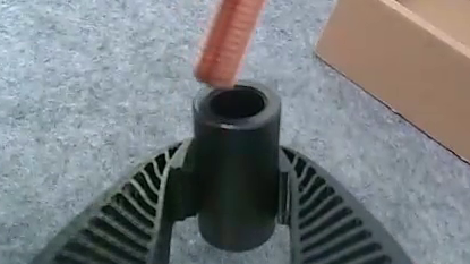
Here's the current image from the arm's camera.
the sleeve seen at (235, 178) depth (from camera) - 0.107 m
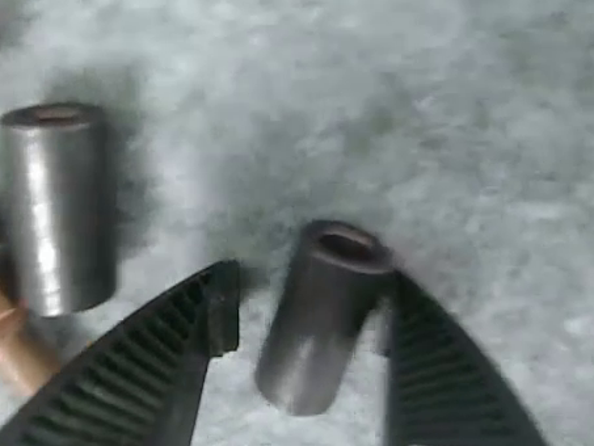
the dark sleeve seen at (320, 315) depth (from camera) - 0.108 m
